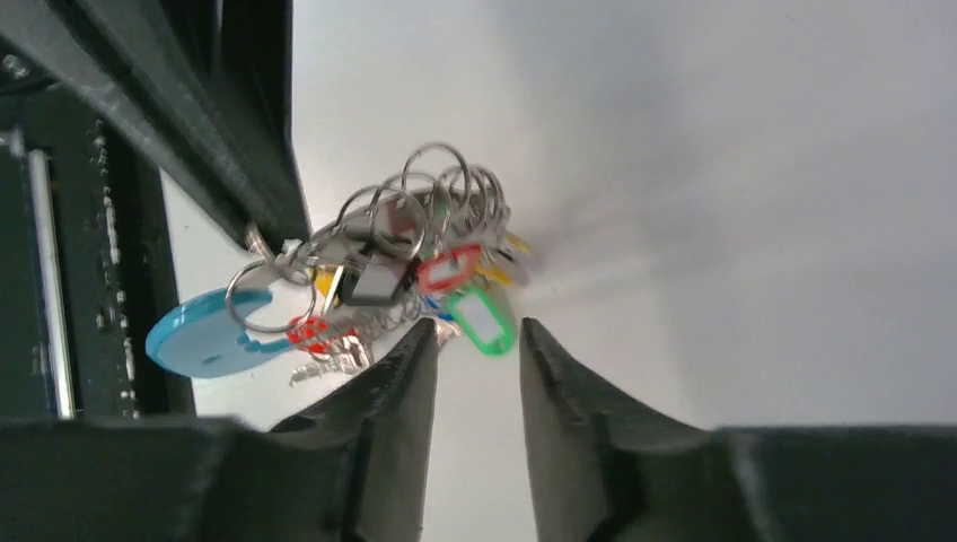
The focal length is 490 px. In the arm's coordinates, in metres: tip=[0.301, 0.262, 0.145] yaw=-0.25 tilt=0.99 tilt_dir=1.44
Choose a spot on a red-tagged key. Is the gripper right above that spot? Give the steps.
Red-tagged key: at (447, 271)
Spot straight below the gripper: (520, 322)
Gap right in the picture: about -0.006 m
Gap up in the picture: about 0.016 m
Picture right, in the arm's axes = (cos(yaw), sin(yaw)) = (cos(-0.25), sin(-0.25)) = (0.969, -0.247)
Picture up, in the arm's axes = (-sin(yaw), cos(yaw)) = (0.247, 0.969)
Move = gap right * picture right + gap up * picture up = -0.006 * (0.969, -0.247) + 0.016 * (0.247, 0.969) = (-0.002, 0.017) m
Target = tip + move = (0.301, 0.262) + (-0.002, 0.017) = (0.299, 0.279) m
Length of the move = sqrt((-0.002)^2 + 0.017^2) = 0.017 m
Lined up (within 0.02 m)? 0.017 < 0.02, so yes
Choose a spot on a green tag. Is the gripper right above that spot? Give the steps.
Green tag: at (486, 326)
Spot straight below the gripper: (520, 322)
Gap right in the picture: about -0.019 m
Gap up in the picture: about -0.003 m
Picture right, in the arm's axes = (cos(yaw), sin(yaw)) = (cos(-0.25), sin(-0.25)) = (0.969, -0.247)
Picture up, in the arm's axes = (-sin(yaw), cos(yaw)) = (0.247, 0.969)
Move = gap right * picture right + gap up * picture up = -0.019 * (0.969, -0.247) + (-0.003) * (0.247, 0.969) = (-0.019, 0.002) m
Target = tip + move = (0.301, 0.262) + (-0.019, 0.002) = (0.282, 0.264) m
Length of the move = sqrt((-0.019)^2 + 0.002^2) = 0.019 m
Lined up (within 0.02 m)? 0.019 < 0.02, so yes
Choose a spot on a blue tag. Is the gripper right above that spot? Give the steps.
Blue tag: at (201, 347)
Spot straight below the gripper: (520, 322)
Gap right in the picture: about -0.076 m
Gap up in the picture: about -0.006 m
Picture right, in the arm's axes = (cos(yaw), sin(yaw)) = (cos(-0.25), sin(-0.25)) = (0.969, -0.247)
Picture up, in the arm's axes = (-sin(yaw), cos(yaw)) = (0.247, 0.969)
Move = gap right * picture right + gap up * picture up = -0.076 * (0.969, -0.247) + (-0.006) * (0.247, 0.969) = (-0.075, 0.013) m
Target = tip + move = (0.301, 0.262) + (-0.075, 0.013) = (0.226, 0.275) m
Length of the move = sqrt((-0.075)^2 + 0.013^2) = 0.076 m
Lined up (within 0.02 m)? 0.076 >= 0.02, so no
